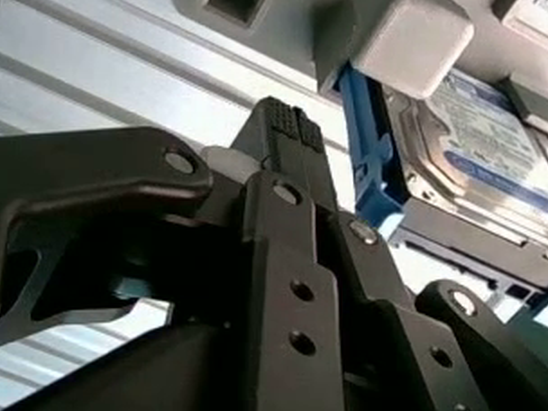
<question>The fixture at (393, 18) and the disk at (484, 145): which is further from the camera?</question>
<answer>disk</answer>
<question>Along the viewing direction, how far away is pixel (534, 334)? Measure in mm.</question>
<answer>1590</answer>
<question>Which is closer to the camera if you compare pixel (58, 238) and pixel (523, 336)?</question>
<answer>pixel (58, 238)</answer>
<question>Which object has the greater depth, pixel (410, 134) or pixel (278, 347)?</question>
<answer>pixel (410, 134)</answer>
<question>Depth of pixel (73, 67) from the viewer? Measure in mm.</question>
<answer>375</answer>
